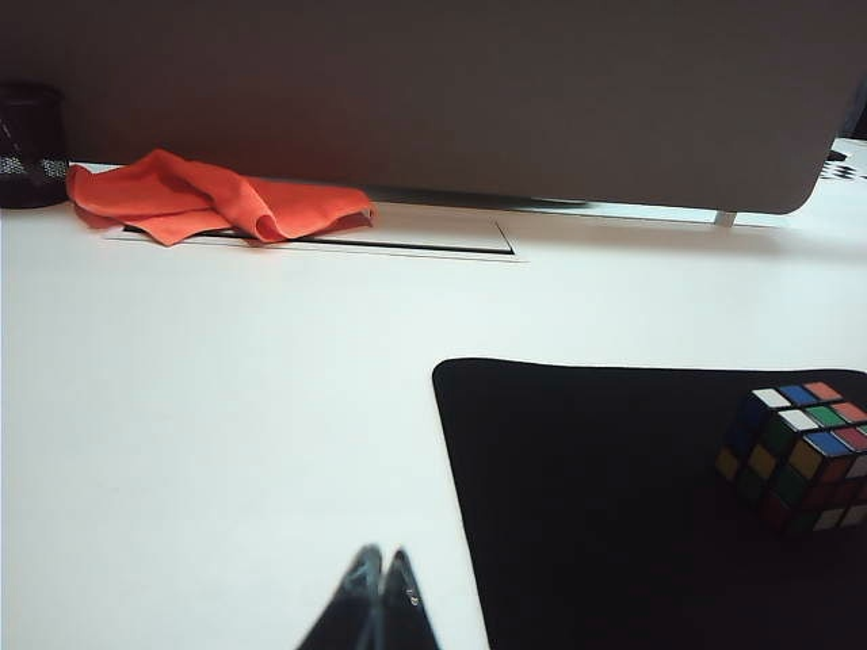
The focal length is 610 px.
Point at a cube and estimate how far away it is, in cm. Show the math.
Pixel: (793, 454)
Edges: (791, 385), (791, 532)
Span in pixels = 532 - 385 = 147 px
Real span ≈ 8.0 cm
Distance = focal length × real span / span in pixels = 610 × 8.0 / 147 = 33.2 cm
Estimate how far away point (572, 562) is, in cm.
29.7
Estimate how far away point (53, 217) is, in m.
0.573
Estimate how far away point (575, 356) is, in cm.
46.8
